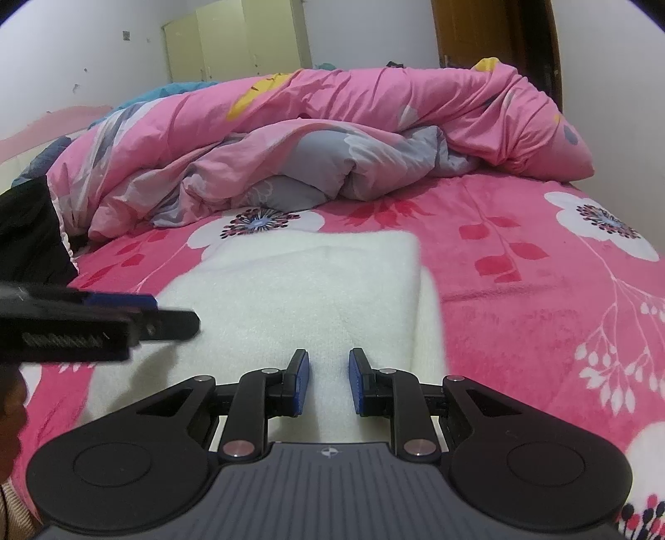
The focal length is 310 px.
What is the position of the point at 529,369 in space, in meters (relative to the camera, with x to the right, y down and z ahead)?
(0.139, 0.058, 0.180)

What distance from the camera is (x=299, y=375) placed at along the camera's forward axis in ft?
0.36

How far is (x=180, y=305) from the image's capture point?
0.608 ft

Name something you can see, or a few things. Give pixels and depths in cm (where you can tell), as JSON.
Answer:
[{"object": "garment", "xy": [312, 290], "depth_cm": 18.3}, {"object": "wooden door", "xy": [494, 37]}, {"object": "dark cloth", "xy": [29, 232]}]

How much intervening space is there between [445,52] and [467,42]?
0.767 ft

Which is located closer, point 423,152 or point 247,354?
point 247,354

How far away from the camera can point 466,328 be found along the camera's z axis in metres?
0.23

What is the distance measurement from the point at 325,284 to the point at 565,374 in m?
0.18

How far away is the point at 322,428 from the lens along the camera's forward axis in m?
0.12

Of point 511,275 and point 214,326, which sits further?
point 511,275

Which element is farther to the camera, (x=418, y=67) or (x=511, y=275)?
(x=418, y=67)

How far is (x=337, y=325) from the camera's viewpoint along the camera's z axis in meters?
0.16

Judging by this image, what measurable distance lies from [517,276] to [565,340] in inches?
3.92

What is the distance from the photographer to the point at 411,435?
0.203 ft

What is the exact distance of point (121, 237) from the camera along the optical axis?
555 millimetres

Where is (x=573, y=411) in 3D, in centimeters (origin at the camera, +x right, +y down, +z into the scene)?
(15.5, 8.0, 14.1)

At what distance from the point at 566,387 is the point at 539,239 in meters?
0.25

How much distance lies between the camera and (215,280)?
0.20m
